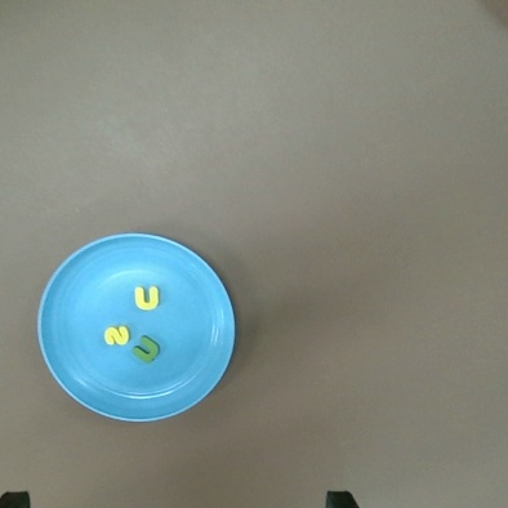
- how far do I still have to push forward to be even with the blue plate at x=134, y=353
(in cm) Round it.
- 36cm
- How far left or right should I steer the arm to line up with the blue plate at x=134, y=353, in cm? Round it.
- 7cm to the left
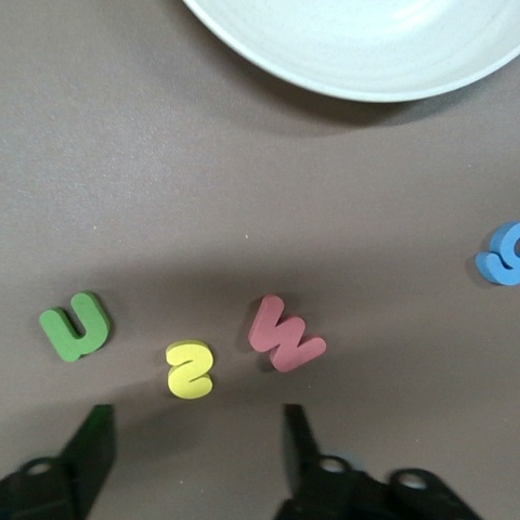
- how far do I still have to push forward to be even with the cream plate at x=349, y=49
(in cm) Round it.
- 3cm
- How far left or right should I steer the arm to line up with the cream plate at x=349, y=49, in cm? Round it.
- 6cm to the right
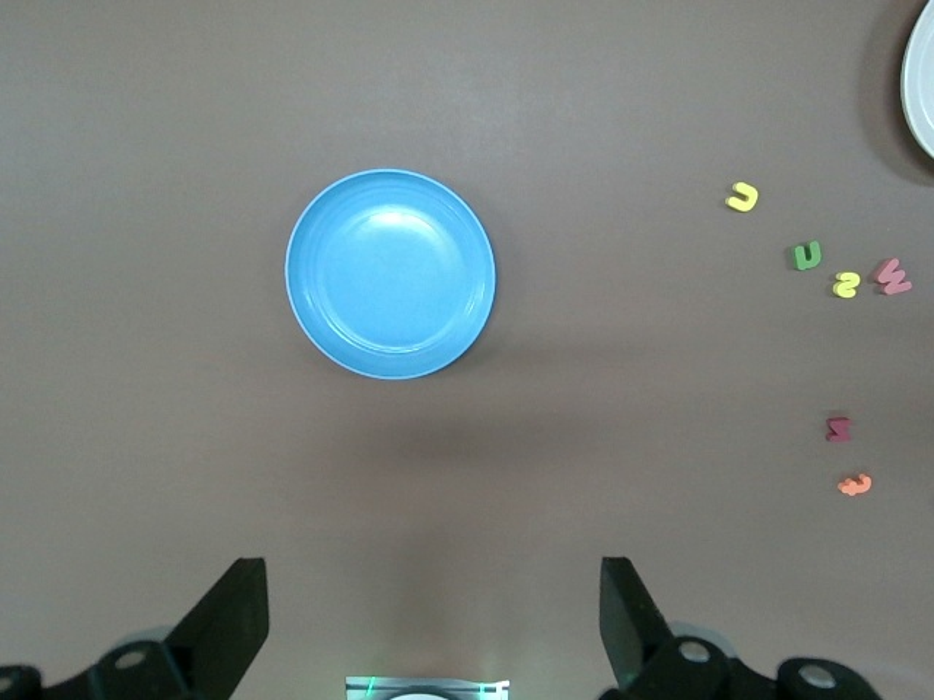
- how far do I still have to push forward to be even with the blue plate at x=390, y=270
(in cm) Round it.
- 39cm
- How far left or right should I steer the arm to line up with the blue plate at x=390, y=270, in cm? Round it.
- 7cm to the left
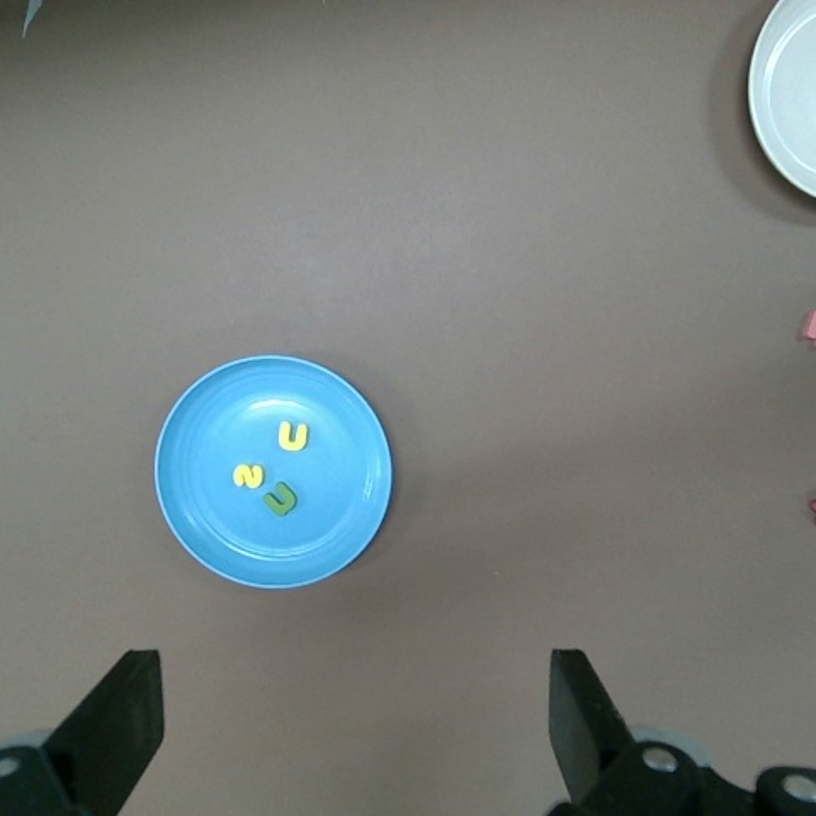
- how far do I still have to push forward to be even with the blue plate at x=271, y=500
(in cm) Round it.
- 40cm
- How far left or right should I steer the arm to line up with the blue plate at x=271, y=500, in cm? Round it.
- 10cm to the left
